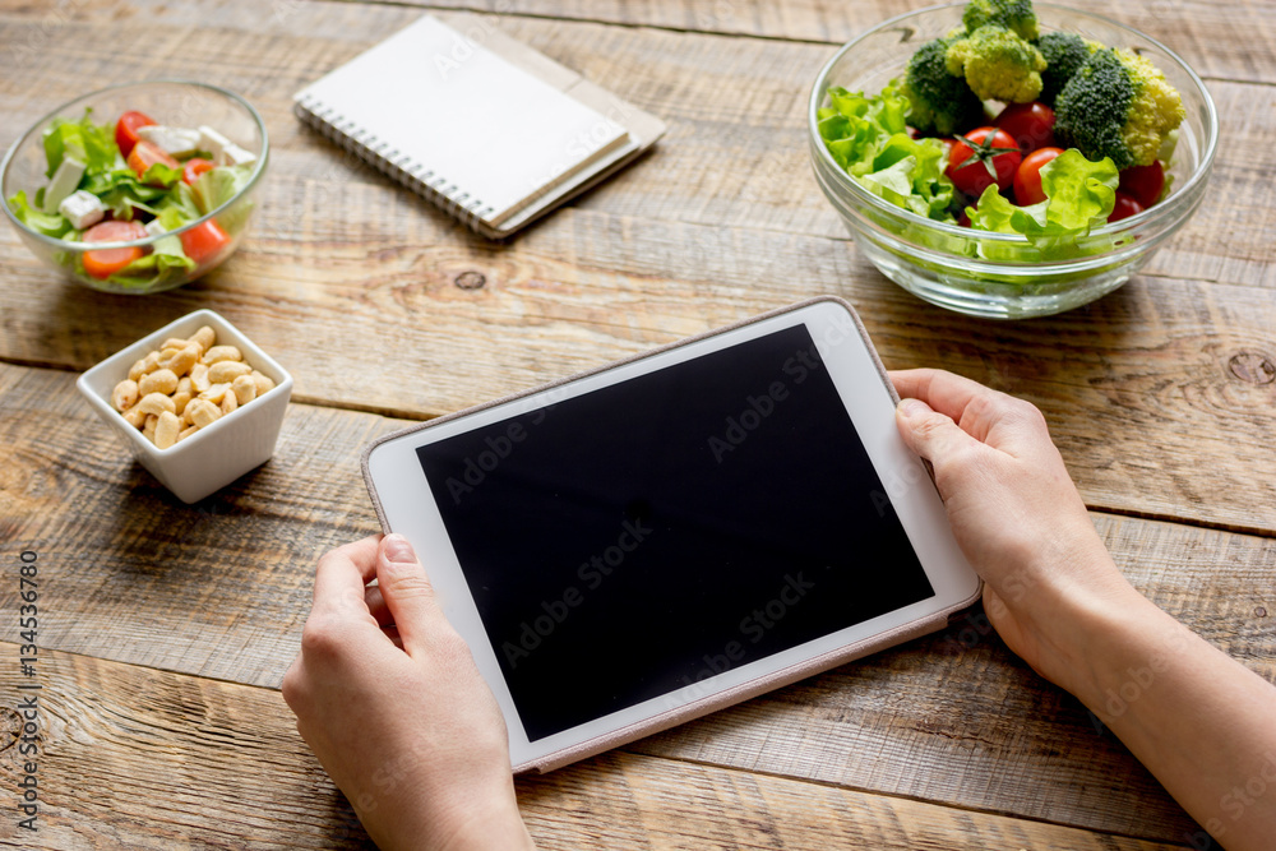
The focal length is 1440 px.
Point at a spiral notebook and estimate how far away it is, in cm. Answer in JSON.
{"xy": [477, 123], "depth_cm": 70.6}
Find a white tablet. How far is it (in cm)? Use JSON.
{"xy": [675, 528], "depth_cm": 55.0}
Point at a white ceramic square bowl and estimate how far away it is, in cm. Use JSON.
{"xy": [211, 440], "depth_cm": 56.1}
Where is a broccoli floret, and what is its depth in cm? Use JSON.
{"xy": [1118, 109], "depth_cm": 58.7}
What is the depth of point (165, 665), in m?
0.556
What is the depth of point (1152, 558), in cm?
57.4
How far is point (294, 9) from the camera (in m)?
0.778
